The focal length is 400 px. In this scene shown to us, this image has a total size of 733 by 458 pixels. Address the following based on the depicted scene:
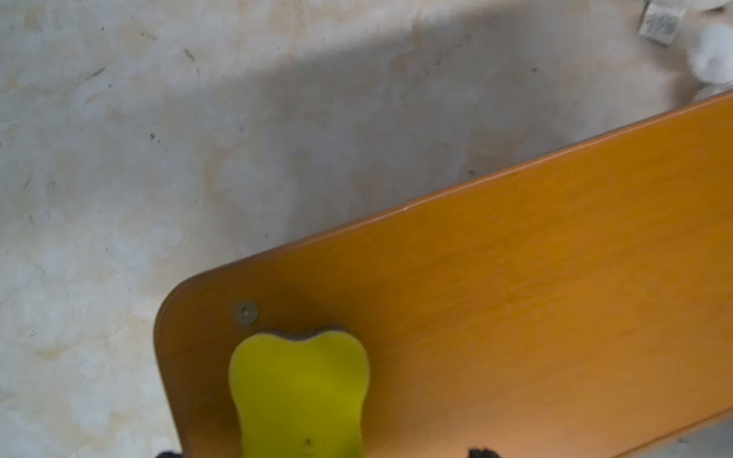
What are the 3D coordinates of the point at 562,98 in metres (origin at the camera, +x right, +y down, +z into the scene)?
(0.144, -0.091, 0.317)

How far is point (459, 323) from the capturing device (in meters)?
0.134

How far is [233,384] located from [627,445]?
0.128 metres

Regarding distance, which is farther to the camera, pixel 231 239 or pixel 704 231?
pixel 231 239

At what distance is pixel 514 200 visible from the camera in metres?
0.142

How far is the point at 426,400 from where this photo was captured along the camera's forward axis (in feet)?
0.427

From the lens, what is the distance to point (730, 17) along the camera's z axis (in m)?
0.328

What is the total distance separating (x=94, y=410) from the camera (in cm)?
24.2

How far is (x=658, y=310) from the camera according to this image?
145mm

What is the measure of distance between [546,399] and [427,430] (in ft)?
0.133

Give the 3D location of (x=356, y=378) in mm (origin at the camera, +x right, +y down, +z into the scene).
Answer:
(-3, 38, 108)

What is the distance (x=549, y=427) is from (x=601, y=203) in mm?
73

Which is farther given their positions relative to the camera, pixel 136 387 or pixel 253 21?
pixel 253 21

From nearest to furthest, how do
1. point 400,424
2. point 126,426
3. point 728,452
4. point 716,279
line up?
1. point 400,424
2. point 716,279
3. point 126,426
4. point 728,452

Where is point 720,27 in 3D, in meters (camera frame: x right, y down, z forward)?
(0.236, -0.126, 0.297)

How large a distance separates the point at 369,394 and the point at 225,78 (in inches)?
9.52

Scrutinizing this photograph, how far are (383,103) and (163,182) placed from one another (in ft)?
0.539

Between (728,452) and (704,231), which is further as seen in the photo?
(728,452)

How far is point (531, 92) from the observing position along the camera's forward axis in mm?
314

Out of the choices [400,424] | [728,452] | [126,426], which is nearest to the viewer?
[400,424]

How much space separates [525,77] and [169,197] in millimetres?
271

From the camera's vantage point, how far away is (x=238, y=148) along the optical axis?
0.280 metres

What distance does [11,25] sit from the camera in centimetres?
27.3
